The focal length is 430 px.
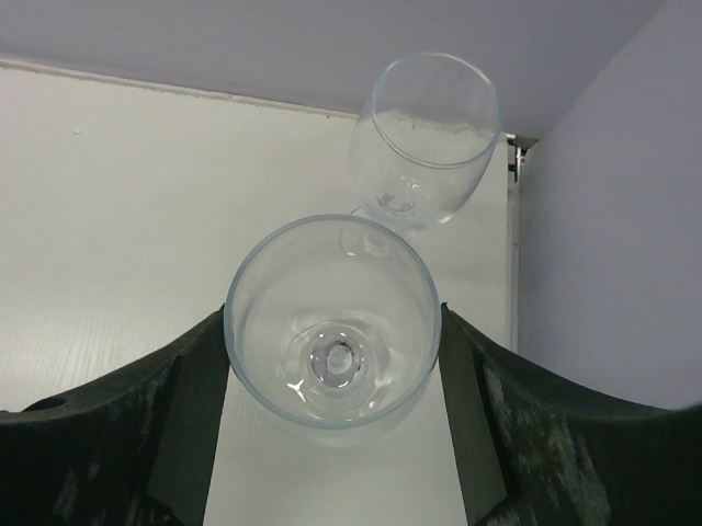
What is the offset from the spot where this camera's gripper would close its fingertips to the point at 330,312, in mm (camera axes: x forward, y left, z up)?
(29, 4, 0)

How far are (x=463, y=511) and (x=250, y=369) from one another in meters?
0.270

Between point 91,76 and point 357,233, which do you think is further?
point 91,76

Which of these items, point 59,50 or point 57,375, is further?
point 59,50

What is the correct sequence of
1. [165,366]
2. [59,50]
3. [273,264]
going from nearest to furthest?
[165,366]
[273,264]
[59,50]

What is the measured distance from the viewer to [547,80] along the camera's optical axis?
35.9cm

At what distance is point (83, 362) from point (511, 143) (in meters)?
0.438

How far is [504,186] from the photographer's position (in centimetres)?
41.5

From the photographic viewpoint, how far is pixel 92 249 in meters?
0.361

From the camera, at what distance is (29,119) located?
387 mm

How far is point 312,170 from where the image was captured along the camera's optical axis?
0.400 meters

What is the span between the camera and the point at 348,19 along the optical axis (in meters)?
0.322

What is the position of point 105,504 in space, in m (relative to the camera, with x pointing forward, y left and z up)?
(0.071, 0.042, -0.040)

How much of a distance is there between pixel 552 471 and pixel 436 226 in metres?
0.341

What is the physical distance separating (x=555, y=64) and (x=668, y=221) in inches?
6.33

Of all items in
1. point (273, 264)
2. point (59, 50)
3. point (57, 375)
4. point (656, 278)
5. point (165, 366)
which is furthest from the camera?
point (59, 50)

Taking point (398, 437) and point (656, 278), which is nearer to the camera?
point (656, 278)

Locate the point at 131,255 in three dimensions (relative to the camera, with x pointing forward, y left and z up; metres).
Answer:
(0.363, 0.189, 0.008)

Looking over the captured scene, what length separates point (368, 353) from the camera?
0.571 ft

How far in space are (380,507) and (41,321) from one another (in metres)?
0.306

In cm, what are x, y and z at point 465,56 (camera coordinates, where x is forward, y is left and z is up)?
(34.5, -9.0, 16.9)

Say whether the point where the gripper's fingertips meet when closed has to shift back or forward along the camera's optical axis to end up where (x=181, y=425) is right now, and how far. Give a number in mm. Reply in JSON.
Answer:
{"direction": "back", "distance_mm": 47}

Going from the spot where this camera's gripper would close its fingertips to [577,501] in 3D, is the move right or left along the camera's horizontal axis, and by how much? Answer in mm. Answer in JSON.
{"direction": "right", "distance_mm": 39}

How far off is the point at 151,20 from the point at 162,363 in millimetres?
350

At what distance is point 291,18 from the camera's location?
327 mm

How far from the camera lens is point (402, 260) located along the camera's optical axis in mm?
160

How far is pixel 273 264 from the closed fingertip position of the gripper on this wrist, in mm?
32
